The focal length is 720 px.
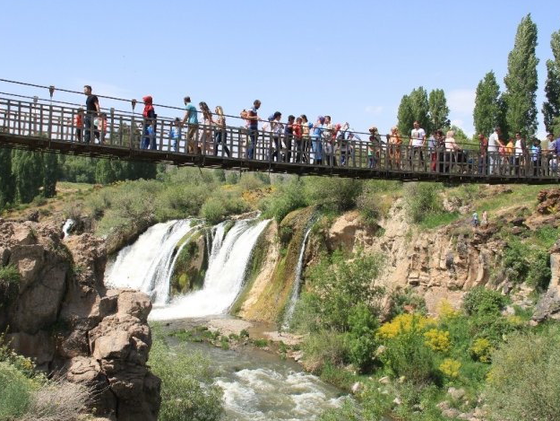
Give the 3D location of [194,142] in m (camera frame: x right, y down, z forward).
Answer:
(-2.24, -1.79, 19.00)

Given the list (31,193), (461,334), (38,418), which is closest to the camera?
(38,418)

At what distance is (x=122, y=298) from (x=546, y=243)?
17805 millimetres

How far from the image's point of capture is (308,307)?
1248 inches

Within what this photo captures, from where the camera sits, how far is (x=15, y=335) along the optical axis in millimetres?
14959

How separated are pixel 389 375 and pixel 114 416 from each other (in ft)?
45.7

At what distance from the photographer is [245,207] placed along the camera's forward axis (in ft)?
172

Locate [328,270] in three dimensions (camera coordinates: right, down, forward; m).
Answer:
(2.23, 2.76, 33.24)

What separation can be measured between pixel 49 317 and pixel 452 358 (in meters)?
15.7

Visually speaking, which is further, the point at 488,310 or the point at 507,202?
the point at 507,202

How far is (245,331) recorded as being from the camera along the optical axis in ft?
111

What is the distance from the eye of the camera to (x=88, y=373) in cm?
1461

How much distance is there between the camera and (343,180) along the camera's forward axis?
3963 centimetres

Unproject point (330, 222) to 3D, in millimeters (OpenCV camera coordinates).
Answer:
(2699, 627, 38875)

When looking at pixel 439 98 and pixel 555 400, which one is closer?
pixel 555 400

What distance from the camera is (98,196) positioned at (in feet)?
210

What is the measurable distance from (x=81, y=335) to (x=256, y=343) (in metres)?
17.9

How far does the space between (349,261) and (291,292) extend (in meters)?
5.32

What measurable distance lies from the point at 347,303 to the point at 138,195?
2909cm

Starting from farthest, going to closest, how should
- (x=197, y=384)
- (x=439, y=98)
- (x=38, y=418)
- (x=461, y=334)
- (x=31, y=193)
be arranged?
1. (x=31, y=193)
2. (x=439, y=98)
3. (x=461, y=334)
4. (x=197, y=384)
5. (x=38, y=418)

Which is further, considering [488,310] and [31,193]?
[31,193]

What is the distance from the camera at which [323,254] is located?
3781 centimetres

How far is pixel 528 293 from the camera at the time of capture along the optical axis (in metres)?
26.8
